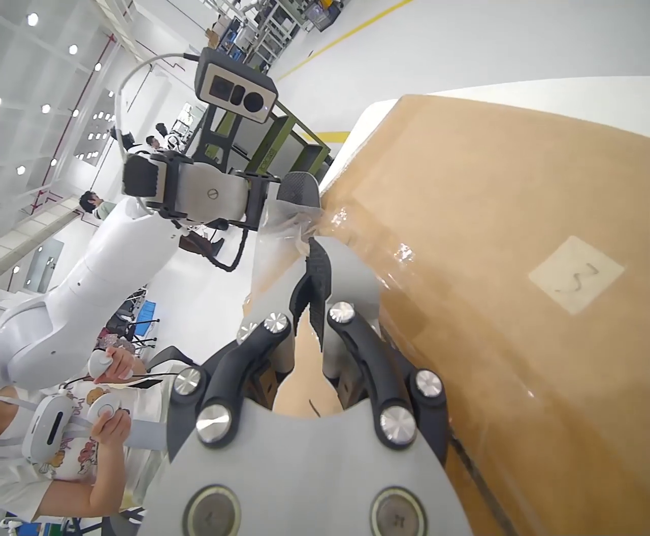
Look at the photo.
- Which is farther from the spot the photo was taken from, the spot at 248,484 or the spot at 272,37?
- The spot at 272,37.
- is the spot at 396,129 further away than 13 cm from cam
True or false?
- True.
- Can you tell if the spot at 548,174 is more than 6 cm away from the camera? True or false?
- True.
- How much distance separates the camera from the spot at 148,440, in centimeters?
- ~62.0 cm.
